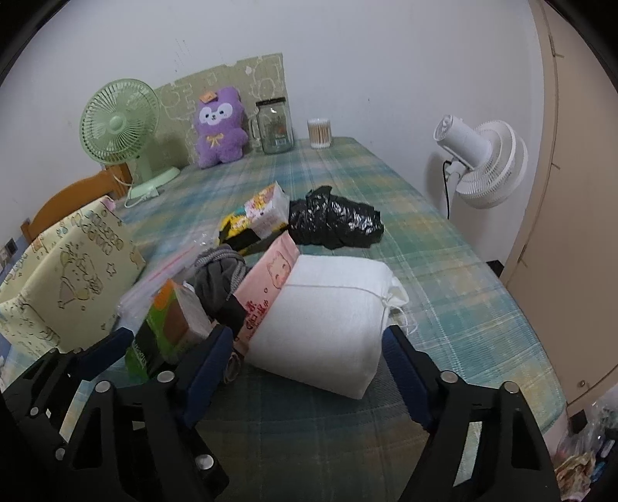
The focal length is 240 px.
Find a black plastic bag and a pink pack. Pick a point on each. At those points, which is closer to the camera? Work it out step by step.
Black plastic bag: at (327, 220), depth ≈ 20.7 cm
Pink pack: at (258, 290), depth ≈ 14.7 cm
Comparison: 14.7 < 20.7
Answer: pink pack
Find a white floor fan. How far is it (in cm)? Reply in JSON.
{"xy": [488, 166], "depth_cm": 44.7}
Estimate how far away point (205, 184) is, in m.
0.431
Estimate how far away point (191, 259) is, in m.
0.185
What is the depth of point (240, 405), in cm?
11.8
